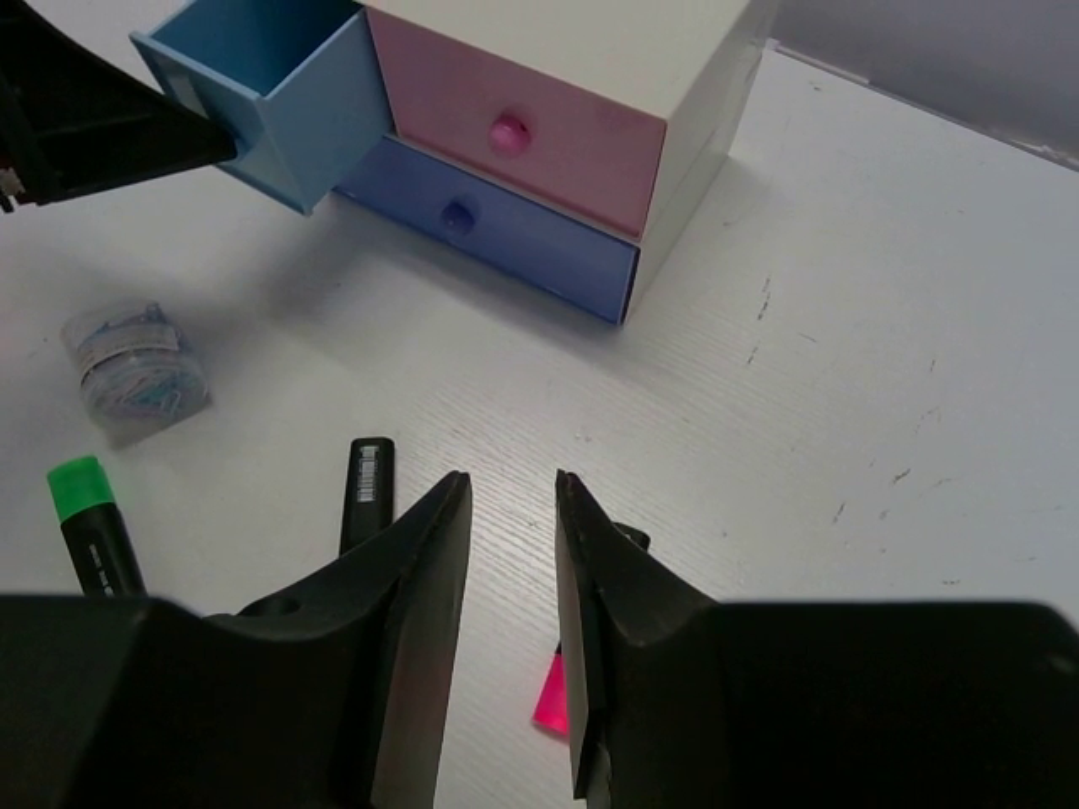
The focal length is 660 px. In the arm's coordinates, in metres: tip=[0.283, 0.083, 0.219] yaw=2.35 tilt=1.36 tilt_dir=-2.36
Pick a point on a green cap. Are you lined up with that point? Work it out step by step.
Green cap: pixel (81, 487)
Going straight down, the gripper lands at: (525, 632)
Gap right in the picture: about -0.238 m
Gap up in the picture: about 0.066 m
Picture right, in the arm's axes = (cos(yaw), sin(yaw)) = (cos(2.35), sin(2.35)) = (-0.703, 0.711)
Picture up, in the arm's axes = (-sin(yaw), cos(yaw)) = (-0.711, -0.703)
Move = gap right * picture right + gap up * picture up = -0.238 * (-0.703, 0.711) + 0.066 * (-0.711, -0.703) = (0.120, -0.216) m
Goal = tip + move = (0.283, 0.083) + (0.120, -0.216) = (0.403, -0.133) m
Length of the move = sqrt(0.120^2 + (-0.216)^2) = 0.247 m
Lined up (within 0.02 m)? 0.247 >= 0.02, so no
